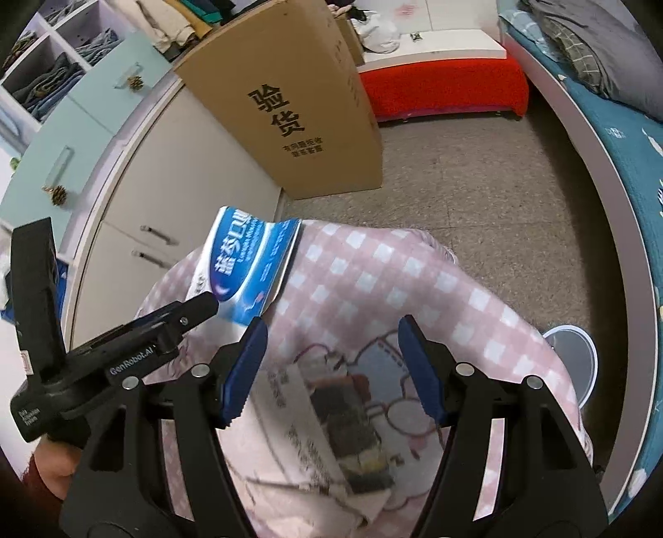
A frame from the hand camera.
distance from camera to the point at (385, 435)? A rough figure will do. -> Estimated at 13 cm.
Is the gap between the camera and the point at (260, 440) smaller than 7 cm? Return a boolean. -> False
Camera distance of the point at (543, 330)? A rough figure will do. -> Looks like 60 cm.
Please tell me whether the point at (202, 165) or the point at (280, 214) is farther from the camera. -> The point at (280, 214).
